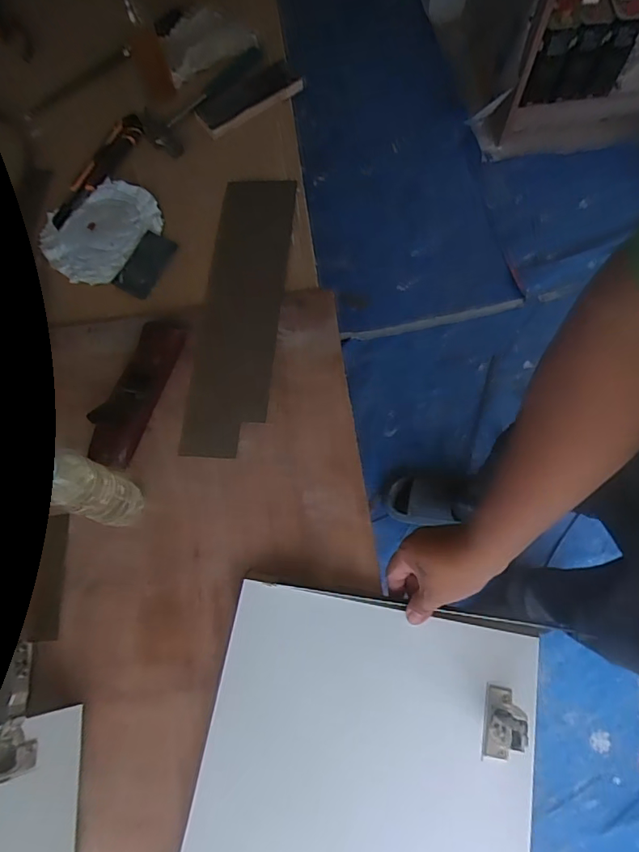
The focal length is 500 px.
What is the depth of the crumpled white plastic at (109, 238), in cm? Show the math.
Edge pixels: (50, 266), (157, 202)
Real size ~ 18.6 cm
Size in pixels = sqrt((157 - 50)**2 + (266 - 202)**2) = 125 px
Distance = focal length * real size / size in pixels = 500 * 18.6 / 125 = 74.4 cm
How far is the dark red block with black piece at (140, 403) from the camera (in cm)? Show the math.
Edge pixels: (164, 320), (98, 463)
Real size ~ 19.6 cm
Size in pixels = sqrt((164 - 98)**2 + (463 - 320)**2) = 157 px
Distance = focal length * real size / size in pixels = 500 * 19.6 / 157 = 62.4 cm
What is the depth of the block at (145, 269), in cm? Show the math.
Edge pixels: (164, 236), (127, 294)
Real size ~ 9.8 cm
Size in pixels = sqrt((164 - 127)**2 + (294 - 236)**2) = 69 px
Distance = focal length * real size / size in pixels = 500 * 9.8 / 69 = 71.0 cm
